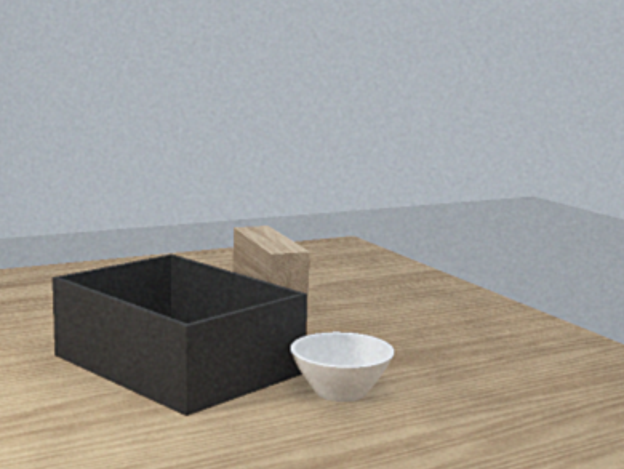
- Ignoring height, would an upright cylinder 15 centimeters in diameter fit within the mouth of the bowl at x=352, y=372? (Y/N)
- N.
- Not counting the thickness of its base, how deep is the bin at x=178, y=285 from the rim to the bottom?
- 7 centimeters.
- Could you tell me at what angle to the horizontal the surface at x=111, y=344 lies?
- 90 degrees.
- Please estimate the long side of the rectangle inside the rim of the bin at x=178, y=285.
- 19 centimeters.
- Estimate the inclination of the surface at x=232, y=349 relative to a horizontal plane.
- 90 degrees.
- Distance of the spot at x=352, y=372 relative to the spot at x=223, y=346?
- 11 centimeters.
